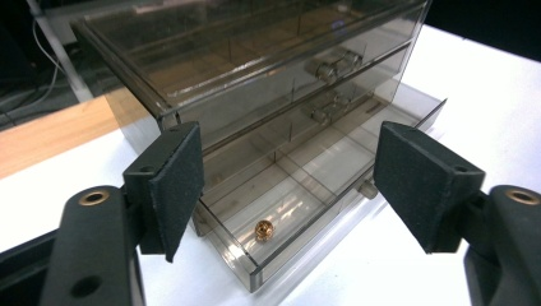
**How far is it from the small golden bead @ <264, 230> over to the spot at <350, 216> (cm)? Just the number.**
6.5

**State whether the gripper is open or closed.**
Open.

**Given the spot at <253, 281> and the small golden bead @ <264, 230>, return the one farther from the camera.**
small golden bead @ <264, 230>

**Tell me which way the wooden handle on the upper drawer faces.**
The handle isn't wooden; it's clear plastic.

**So which is further, the spot at <26, 208> or the spot at <148, 203>?**
spot at <26, 208>

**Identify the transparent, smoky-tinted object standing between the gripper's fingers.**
It is a clear plastic organizer with pull-out drawers.

